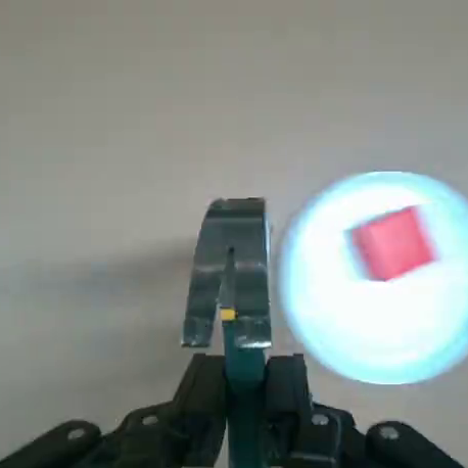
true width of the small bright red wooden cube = 6 centimetres
